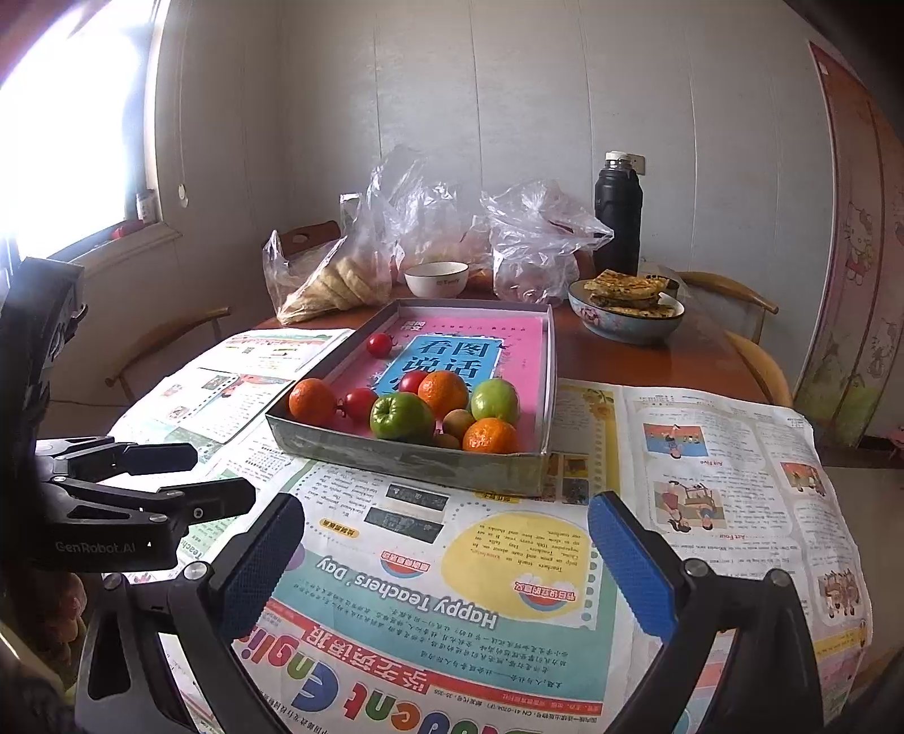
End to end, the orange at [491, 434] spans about 3.5 cm.
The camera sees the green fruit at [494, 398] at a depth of 25.2 cm.
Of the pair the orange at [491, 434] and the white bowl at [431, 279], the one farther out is the white bowl.
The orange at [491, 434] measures 2.4 cm across.
